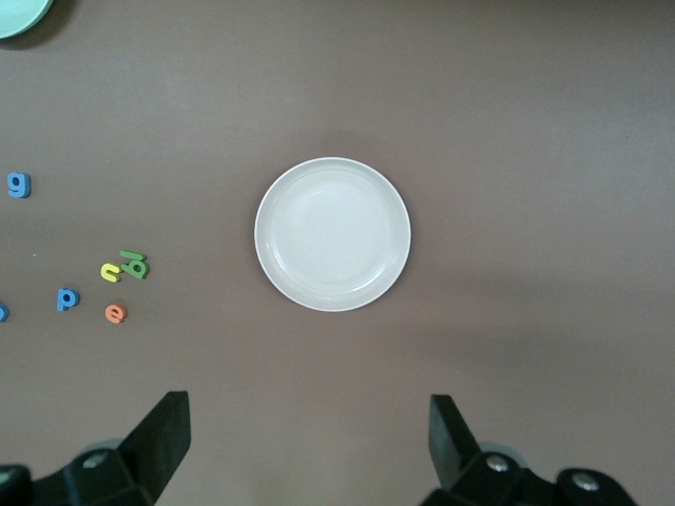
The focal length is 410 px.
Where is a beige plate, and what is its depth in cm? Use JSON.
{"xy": [332, 233], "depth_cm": 53.8}
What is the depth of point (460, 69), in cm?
49.9
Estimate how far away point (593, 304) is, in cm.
54.8
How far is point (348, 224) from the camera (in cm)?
53.5
